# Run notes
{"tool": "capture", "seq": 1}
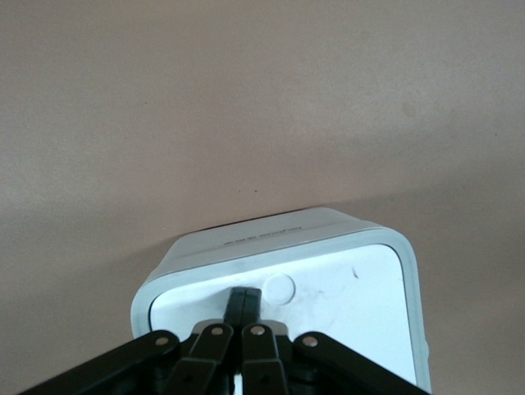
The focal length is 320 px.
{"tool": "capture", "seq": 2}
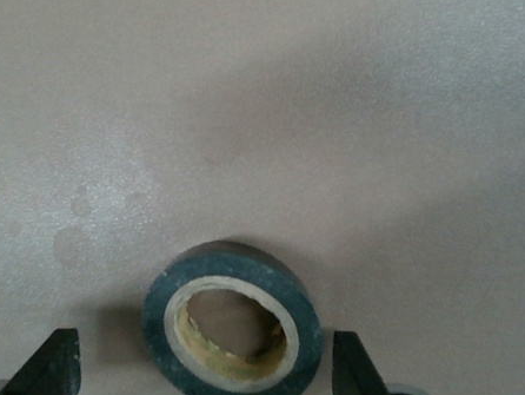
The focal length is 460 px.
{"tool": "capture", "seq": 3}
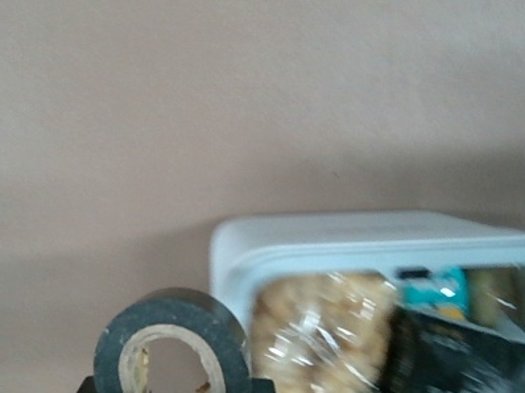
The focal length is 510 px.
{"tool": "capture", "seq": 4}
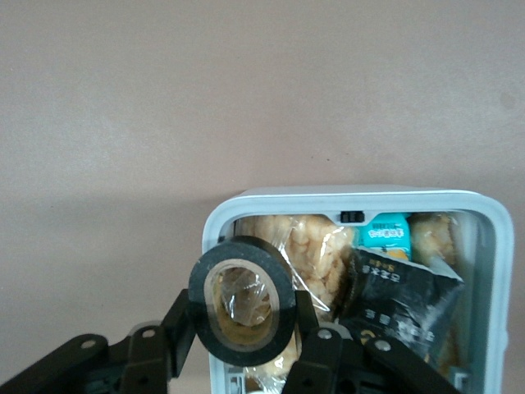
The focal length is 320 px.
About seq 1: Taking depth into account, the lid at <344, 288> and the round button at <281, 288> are 3.2 cm apart.
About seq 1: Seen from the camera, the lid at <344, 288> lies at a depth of 15.7 cm.
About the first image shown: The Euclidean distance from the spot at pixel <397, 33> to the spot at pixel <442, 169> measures 12.2 cm.
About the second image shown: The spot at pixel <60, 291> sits 15.1 cm from the camera.
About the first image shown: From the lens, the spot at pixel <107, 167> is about 24.8 cm away.
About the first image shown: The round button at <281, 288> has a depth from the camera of 15.5 cm.
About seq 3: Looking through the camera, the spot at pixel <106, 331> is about 13.6 cm away.
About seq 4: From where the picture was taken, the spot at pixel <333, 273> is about 16.7 cm away.
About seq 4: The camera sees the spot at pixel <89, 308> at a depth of 28.9 cm.
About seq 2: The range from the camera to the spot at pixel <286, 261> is 15.0 cm.
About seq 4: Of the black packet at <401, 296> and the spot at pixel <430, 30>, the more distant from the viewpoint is the spot at pixel <430, 30>.
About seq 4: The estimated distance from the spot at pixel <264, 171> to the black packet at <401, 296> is 15.4 cm.
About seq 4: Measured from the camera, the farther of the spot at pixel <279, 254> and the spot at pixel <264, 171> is the spot at pixel <264, 171>.
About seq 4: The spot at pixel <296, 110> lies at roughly 26.0 cm from the camera.
